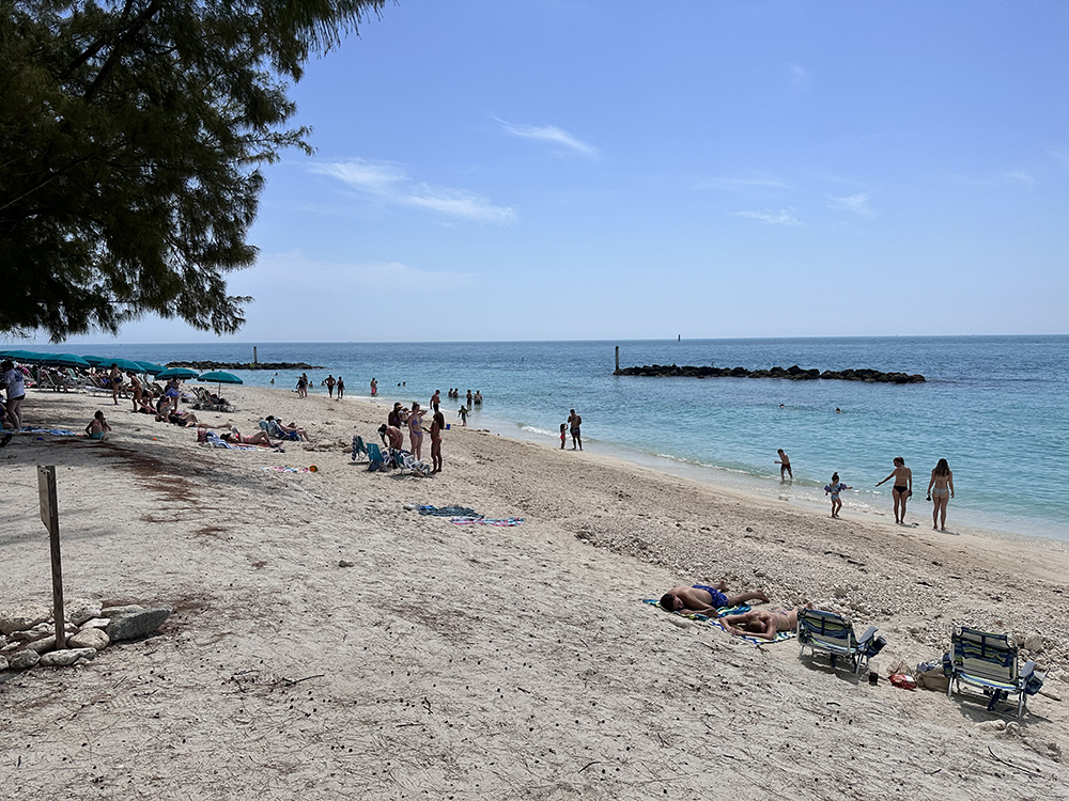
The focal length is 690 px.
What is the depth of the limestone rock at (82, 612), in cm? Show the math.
Edges: (64, 621), (100, 605)
Physical size: about 29.1 cm
Apparent size = sqrt((100 - 64)^2 + (621 - 605)^2) = 39 px
Depth = focal length * physical size / apparent size = 690 * 29.1 / 39 = 514.8 cm
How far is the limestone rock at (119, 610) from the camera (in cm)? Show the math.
Edges: (100, 615), (142, 607)
Physical size: about 32.3 cm
Apparent size = sqrt((142 - 100)^2 + (615 - 607)^2) = 43 px
Depth = focal length * physical size / apparent size = 690 * 32.3 / 43 = 518.3 cm
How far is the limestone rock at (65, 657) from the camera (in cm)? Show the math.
Edges: (39, 659), (96, 655)
Physical size: about 36.8 cm
Apparent size = sqrt((96 - 39)^2 + (659 - 655)^2) = 57 px
Depth = focal length * physical size / apparent size = 690 * 36.8 / 57 = 445.5 cm
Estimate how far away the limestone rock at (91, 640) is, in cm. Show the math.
Edges: (69, 638), (110, 643)
Physical size: about 28.5 cm
Apparent size = sqrt((110 - 69)^2 + (643 - 638)^2) = 41 px
Depth = focal length * physical size / apparent size = 690 * 28.5 / 41 = 479.6 cm
